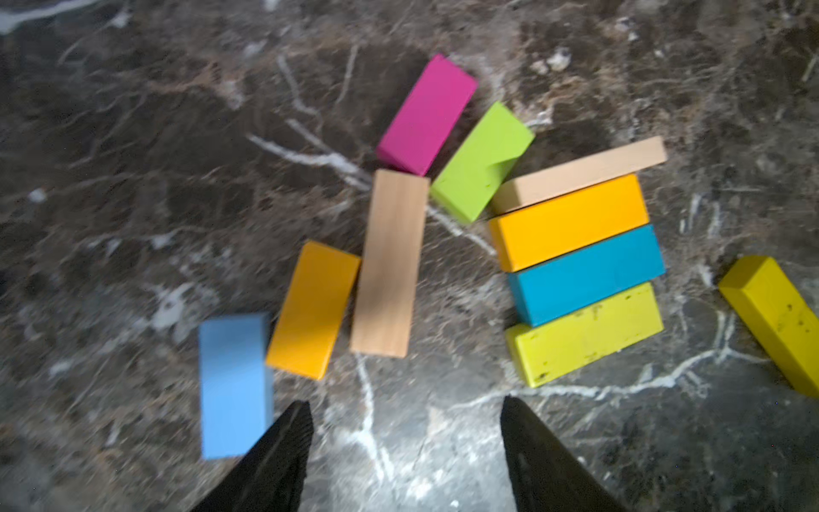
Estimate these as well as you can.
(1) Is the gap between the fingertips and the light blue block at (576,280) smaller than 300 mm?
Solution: yes
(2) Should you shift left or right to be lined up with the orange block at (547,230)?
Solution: right
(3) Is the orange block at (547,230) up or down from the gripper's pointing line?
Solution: up
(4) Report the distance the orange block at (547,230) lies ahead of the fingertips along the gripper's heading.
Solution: 86 mm
